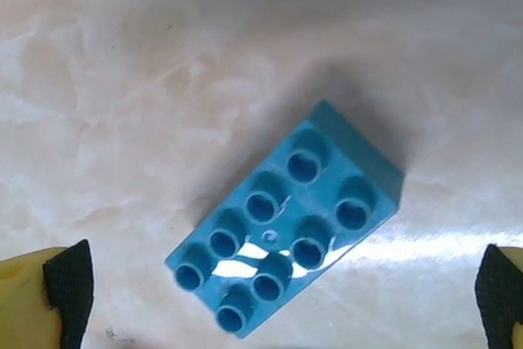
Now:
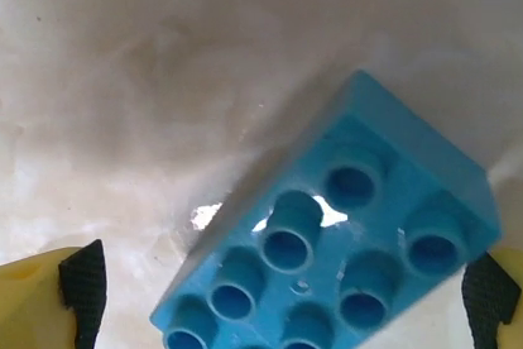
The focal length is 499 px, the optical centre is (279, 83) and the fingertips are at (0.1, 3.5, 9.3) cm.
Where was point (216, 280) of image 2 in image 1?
[214, 228]
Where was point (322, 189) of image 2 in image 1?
[286, 169]
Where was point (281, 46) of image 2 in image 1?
[274, 80]
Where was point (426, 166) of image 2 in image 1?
[351, 159]
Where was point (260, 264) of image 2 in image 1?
[244, 219]
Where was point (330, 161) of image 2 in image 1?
[291, 151]
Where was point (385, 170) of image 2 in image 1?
[325, 158]
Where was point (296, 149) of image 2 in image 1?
[274, 148]
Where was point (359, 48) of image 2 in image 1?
[324, 85]
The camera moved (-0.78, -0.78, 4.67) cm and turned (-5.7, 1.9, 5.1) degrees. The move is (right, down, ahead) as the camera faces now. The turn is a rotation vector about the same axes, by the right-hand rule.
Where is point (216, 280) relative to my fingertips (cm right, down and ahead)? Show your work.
Match in image 1: (214, 228)
Lens distortion: small
With the camera's turn undone = (214, 228) rotated by (5.7, -1.9, -5.1) degrees = (210, 182)
Shift in y = 182 - 280 = -98 px
Pixels from centre = 182 - 83 = 99 px
Depth = (focal length * move down - pixels from centre * move ahead) / shift = (499 * (-0.78) - 99 * 4.67) / (-98) = (-389.22 - 462.33) / (-98) = -851.55 / (-98) = 8.7 cm
Right of the camera = (x - centre x) * depth / focal length = (216 - 279) * 8.7 / 499 = -1.1 cm
Down from the camera = (y - centre y) * depth / focal length = (280 - 83) * 8.7 / 499 = 3.4 cm
Offset = (right, down, depth) - fingertips = (-1.1, 3.4, 8.7) - (0.1, 3.5, 9.3) = (-1.2, -0.1, -0.6) cm
Between the fingers? yes
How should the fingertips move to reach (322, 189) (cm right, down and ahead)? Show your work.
Match in image 1: (286, 169)
Lens distortion: small
With the camera's turn undone = (286, 169) rotated by (5.7, -1.9, -5.1) degrees = (275, 118)
Shift in y = 118 - 189 = -71 px
Pixels from centre = 118 - 83 = 35 px
Depth = (focal length * move down - pixels from centre * move ahead) / shift = (499 * (-0.78) - 35 * 4.67) / (-71) = (-389.22 - 163.45) / (-71) = -552.67 / (-71) = 7.8 cm
Right of the camera = (x - centre x) * depth / focal length = (322 - 279) * 7.8 / 499 = 0.7 cm
Down from the camera = (y - centre y) * depth / focal length = (189 - 83) * 7.8 / 499 = 1.7 cm
Offset = (right, down, depth) - fingertips = (0.7, 1.7, 7.8) - (0.1, 3.5, 9.3) = (0.6, -1.8, -1.5) cm
Between the fingers? no
